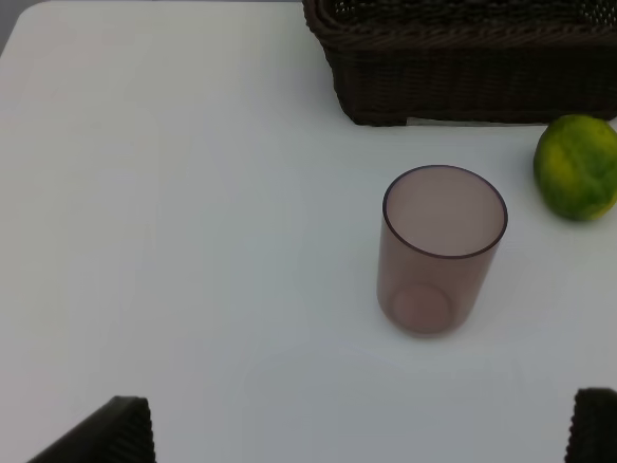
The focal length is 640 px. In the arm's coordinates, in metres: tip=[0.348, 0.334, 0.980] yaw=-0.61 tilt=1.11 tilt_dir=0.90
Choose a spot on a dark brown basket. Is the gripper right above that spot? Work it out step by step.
Dark brown basket: at (486, 89)
Spot straight below the gripper: below the image
Error right in the image: about 0.129 m
Error up in the image: about 0.355 m
Image right, in the arm's axes = (cos(yaw), sin(yaw)) = (cos(-0.61), sin(-0.61)) = (0.820, -0.573)
Image up, in the arm's axes = (-sin(yaw), cos(yaw)) = (0.573, 0.820)
Move = error right * image right + error up * image up = 0.129 * (0.820, -0.573) + 0.355 * (0.573, 0.820) = (0.309, 0.217) m
Target = tip + move = (0.348, 0.334) + (0.309, 0.217) = (0.657, 0.551) m
Distance to move = sqrt(0.309^2 + 0.217^2) = 0.378 m
Lined up (within 0.02 m)? 0.378 >= 0.02, so no
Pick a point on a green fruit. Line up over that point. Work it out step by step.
Green fruit: at (580, 165)
Spot straight below the gripper: below the image
Error right in the image: about 0.176 m
Error up in the image: about 0.266 m
Image right, in the arm's axes = (cos(yaw), sin(yaw)) = (cos(-0.61), sin(-0.61)) = (0.820, -0.573)
Image up, in the arm's axes = (-sin(yaw), cos(yaw)) = (0.573, 0.820)
Move = error right * image right + error up * image up = 0.176 * (0.820, -0.573) + 0.266 * (0.573, 0.820) = (0.297, 0.117) m
Target = tip + move = (0.348, 0.334) + (0.297, 0.117) = (0.645, 0.451) m
Distance to move = sqrt(0.297^2 + 0.117^2) = 0.319 m
Lined up before moving (within 0.02 m)? 0.319 >= 0.02, so no
